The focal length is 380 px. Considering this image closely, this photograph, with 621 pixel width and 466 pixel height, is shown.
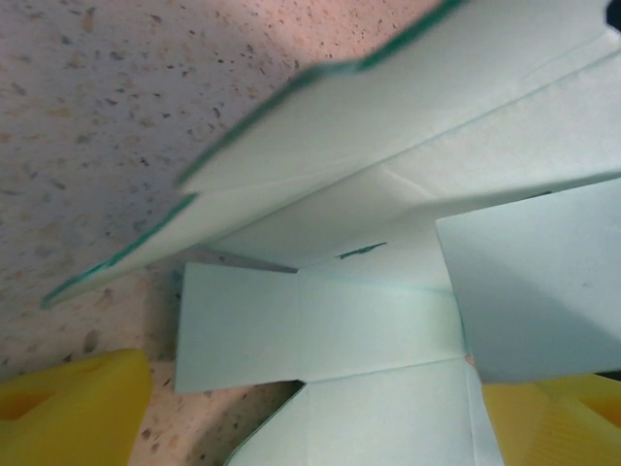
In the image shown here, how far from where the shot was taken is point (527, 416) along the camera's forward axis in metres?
0.08

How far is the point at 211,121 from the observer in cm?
13.6

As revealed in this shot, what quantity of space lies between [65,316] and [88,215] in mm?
27

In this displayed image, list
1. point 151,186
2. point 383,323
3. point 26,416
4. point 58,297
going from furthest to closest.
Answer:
point 383,323 > point 151,186 > point 58,297 > point 26,416

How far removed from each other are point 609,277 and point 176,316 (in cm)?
10.6

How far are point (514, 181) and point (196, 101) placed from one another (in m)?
0.11

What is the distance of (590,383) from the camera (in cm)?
7.3

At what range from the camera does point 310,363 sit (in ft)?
0.46

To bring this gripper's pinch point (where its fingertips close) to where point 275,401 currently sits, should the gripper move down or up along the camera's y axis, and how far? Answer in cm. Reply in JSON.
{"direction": "down", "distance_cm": 2.5}

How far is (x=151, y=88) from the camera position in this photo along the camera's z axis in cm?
12.2

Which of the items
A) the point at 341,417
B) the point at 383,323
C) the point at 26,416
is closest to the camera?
the point at 26,416

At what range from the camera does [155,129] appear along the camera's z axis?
12.1 centimetres

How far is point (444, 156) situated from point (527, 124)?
0.01 m

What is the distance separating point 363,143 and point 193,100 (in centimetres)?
9.2

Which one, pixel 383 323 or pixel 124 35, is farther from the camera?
pixel 383 323

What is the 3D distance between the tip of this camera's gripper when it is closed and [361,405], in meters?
0.07

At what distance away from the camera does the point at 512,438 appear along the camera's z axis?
0.08 meters

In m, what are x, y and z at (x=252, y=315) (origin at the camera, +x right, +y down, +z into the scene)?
(-0.019, 0.028, 0.127)

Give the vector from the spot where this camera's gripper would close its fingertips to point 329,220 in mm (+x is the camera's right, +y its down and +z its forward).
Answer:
(4, -37, 4)

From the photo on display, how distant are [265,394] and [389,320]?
0.226 ft

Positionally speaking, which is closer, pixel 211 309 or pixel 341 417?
pixel 211 309

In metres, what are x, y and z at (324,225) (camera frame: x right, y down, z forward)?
(0.004, -0.002, 0.101)

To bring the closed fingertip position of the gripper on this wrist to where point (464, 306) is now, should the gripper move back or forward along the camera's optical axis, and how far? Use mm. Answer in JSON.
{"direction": "back", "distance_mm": 18}

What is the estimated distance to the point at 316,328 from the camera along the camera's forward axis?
144 millimetres

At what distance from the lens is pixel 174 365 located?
0.361 feet

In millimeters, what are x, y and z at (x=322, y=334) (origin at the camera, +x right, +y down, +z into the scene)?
(5, 39, 145)

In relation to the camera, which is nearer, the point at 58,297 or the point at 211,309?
the point at 58,297
